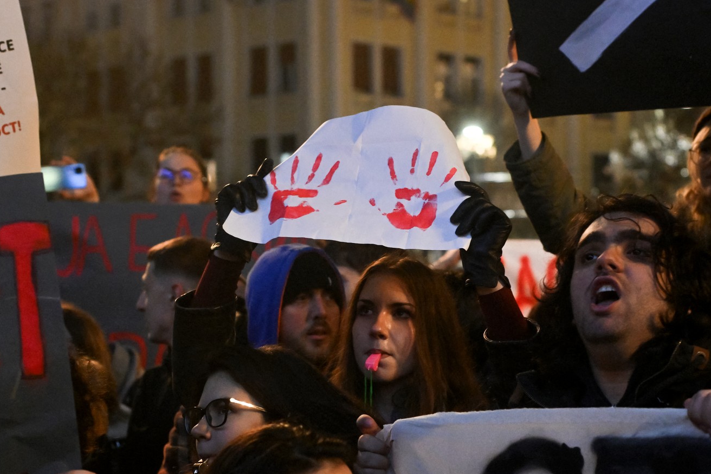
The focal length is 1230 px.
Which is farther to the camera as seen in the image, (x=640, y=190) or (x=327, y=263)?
(x=640, y=190)

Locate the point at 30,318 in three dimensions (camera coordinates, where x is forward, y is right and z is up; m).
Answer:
(2.55, -0.67, -0.17)

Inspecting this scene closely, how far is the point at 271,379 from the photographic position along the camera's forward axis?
290 cm

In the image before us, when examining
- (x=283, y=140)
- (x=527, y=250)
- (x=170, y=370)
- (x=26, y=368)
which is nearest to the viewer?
(x=26, y=368)

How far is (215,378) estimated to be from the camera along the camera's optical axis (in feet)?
9.53

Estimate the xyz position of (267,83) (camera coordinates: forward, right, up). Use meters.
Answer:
(36.52, -2.61, 4.54)

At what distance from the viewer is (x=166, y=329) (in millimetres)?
4229

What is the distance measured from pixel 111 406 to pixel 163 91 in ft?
104

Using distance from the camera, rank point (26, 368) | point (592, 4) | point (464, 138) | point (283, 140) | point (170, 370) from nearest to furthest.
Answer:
point (26, 368) < point (592, 4) < point (170, 370) < point (464, 138) < point (283, 140)

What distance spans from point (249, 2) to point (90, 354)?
33775 mm

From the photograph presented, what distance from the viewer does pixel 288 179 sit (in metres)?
3.21

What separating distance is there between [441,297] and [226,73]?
34.0m

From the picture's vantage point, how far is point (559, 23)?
3.25m

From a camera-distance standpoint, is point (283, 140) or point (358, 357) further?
point (283, 140)

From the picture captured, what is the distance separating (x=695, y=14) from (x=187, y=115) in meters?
32.4

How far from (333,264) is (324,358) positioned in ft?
1.18

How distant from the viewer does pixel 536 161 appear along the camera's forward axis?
3531 millimetres

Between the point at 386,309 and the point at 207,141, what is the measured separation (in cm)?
3284

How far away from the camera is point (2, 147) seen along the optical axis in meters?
2.99

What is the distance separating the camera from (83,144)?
33003 millimetres

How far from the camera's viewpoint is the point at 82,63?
30772mm

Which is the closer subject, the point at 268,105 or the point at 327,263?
the point at 327,263

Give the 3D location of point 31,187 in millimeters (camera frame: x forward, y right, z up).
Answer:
(2594, -682, 105)
